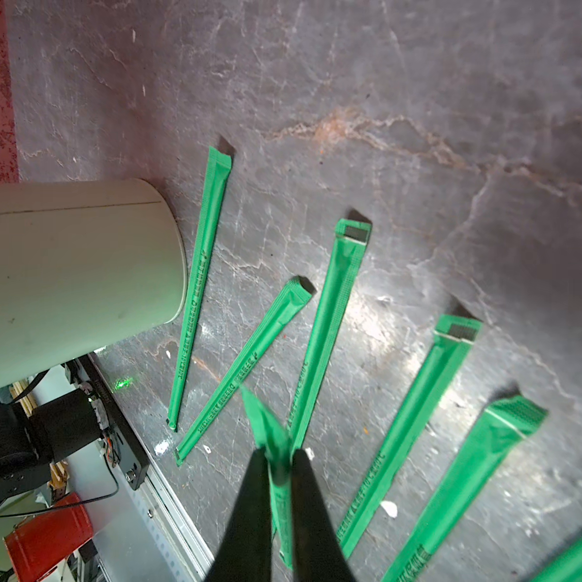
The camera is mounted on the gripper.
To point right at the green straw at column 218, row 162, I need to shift 3.6cm left and 6.4cm up.
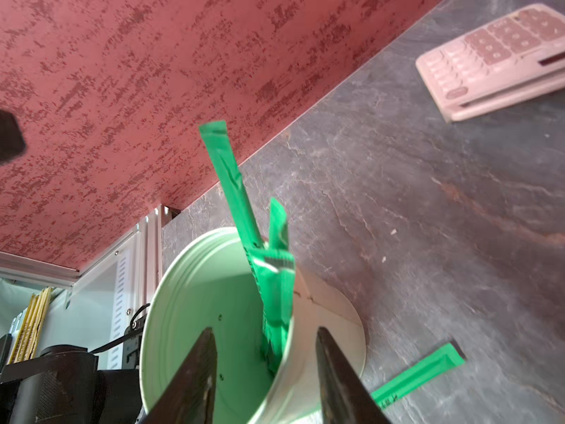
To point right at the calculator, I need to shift 25.0cm right and 10.9cm up.
